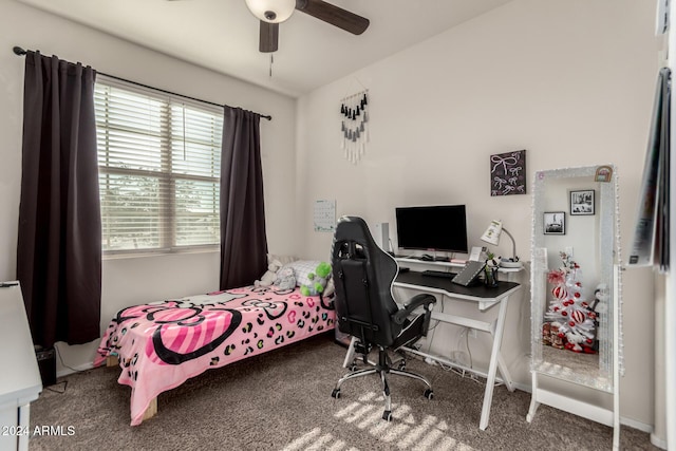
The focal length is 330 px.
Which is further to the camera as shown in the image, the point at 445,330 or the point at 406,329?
the point at 445,330

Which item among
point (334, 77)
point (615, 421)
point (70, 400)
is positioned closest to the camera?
point (615, 421)

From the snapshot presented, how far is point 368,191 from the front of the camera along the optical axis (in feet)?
11.2

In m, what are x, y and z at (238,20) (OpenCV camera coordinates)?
(-0.79, -1.62, 2.59)

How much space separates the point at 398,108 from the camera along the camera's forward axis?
3.13 m

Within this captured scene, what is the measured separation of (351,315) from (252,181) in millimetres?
2000

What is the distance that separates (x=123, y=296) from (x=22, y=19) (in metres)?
2.24

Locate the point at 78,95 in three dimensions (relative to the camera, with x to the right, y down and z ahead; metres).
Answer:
(-2.02, -1.01, 2.56)

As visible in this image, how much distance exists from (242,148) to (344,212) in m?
1.31

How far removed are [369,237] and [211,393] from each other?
1.60m

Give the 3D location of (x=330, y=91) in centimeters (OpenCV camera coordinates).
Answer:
(-9, -156, 382)

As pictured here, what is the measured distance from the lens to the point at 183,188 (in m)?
3.26

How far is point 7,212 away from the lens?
7.83ft

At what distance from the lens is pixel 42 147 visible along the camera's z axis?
2471 mm

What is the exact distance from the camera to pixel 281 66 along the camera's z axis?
3373 millimetres

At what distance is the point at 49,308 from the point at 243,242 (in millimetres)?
1639

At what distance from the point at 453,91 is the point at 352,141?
1157 millimetres

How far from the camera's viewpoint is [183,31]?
9.02 ft

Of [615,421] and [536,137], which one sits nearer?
[615,421]

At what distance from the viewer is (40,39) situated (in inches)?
98.8

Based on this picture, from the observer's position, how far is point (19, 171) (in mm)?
2432

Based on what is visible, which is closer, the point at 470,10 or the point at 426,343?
the point at 470,10

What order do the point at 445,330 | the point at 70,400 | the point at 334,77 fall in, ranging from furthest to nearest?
the point at 334,77 > the point at 445,330 > the point at 70,400
